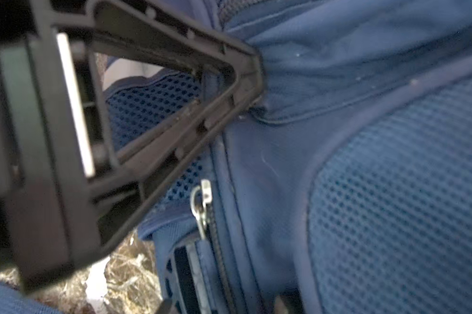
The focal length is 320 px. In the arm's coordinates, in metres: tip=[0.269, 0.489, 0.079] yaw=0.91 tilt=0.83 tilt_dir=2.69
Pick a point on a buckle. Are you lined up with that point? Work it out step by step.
Buckle: pixel (194, 281)
Where the gripper would land if it went straight down: (231, 285)
Offset right in the picture ≈ -0.015 m
Offset up in the picture ≈ 0.000 m
Picture right, in the arm's axes = (cos(yaw), sin(yaw)) = (cos(0.91), sin(0.91)) = (0.614, 0.790)
Picture up, in the arm's axes = (-sin(yaw), cos(yaw)) = (-0.790, 0.614)
Move = offset right × picture right + offset up × picture up = -0.015 × (0.614, 0.790) + 0.000 × (-0.790, 0.614) = (-0.009, -0.012) m
Goal = tip + move = (0.269, 0.489) + (-0.009, -0.012) = (0.260, 0.477) m
Distance to move = √((-0.009)² + (-0.012)²) = 0.015 m
Lined up (within 0.02 m)? 0.015 < 0.02, so yes
